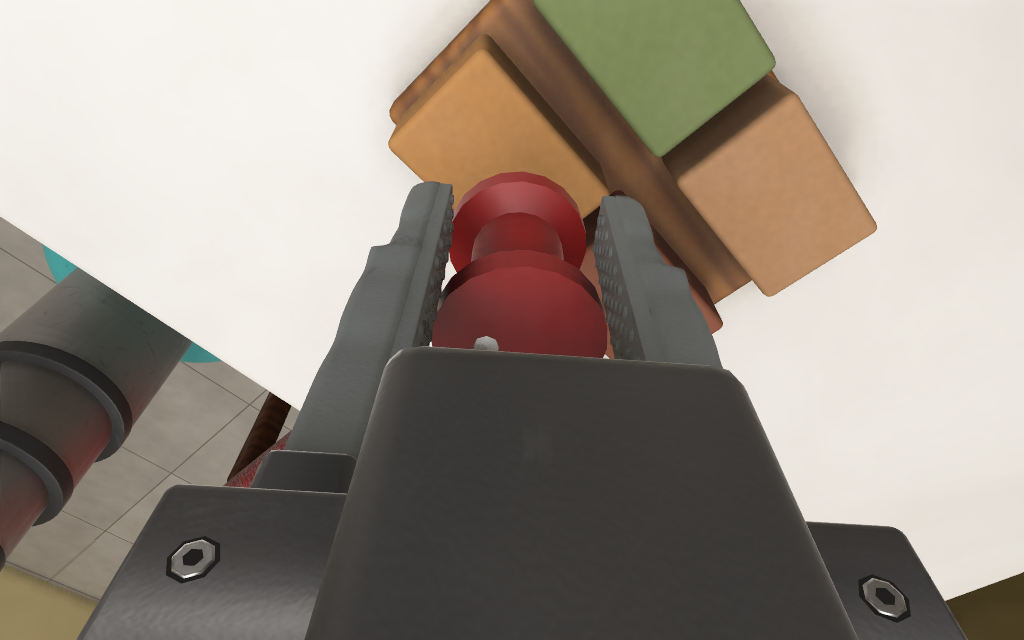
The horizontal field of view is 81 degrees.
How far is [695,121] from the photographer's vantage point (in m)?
0.270

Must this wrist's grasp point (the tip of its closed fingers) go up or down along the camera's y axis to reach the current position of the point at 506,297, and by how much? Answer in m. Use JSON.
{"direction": "down", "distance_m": 0.023}

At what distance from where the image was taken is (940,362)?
16.84 inches

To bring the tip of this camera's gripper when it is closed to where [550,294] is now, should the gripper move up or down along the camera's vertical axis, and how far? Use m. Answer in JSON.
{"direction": "down", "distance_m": 0.023}

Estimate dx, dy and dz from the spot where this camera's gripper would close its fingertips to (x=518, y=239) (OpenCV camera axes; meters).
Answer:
(-0.002, 0.007, -0.003)

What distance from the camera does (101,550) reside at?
184.3cm

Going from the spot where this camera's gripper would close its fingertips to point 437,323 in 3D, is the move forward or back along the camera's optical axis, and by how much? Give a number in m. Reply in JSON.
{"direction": "back", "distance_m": 0.022}

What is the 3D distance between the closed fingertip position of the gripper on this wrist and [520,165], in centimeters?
12.4

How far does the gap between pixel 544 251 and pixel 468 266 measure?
0.091 feet

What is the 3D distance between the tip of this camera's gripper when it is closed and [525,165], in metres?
0.124

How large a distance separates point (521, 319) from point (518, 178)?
0.055 metres

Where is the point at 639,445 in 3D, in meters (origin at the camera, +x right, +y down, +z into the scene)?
(0.009, 0.009, 0.043)

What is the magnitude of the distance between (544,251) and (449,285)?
3.2cm

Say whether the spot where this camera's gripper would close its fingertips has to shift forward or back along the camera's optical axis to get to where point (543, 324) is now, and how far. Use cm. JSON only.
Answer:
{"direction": "back", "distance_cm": 2.1}

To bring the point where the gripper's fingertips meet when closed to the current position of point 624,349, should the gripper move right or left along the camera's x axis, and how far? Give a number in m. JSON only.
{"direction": "right", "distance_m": 0.019}

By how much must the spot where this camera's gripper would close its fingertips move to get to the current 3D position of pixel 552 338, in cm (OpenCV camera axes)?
(0.6, 3.3, -1.9)

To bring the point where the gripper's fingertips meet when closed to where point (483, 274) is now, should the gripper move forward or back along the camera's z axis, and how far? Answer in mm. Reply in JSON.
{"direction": "back", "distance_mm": 30}

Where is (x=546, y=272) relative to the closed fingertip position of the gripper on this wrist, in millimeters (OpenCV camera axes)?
(4, 18, -30)

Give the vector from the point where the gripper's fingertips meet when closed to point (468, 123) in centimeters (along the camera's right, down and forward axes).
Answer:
(-2.3, -6.1, 10.4)

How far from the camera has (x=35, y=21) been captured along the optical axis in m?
0.298
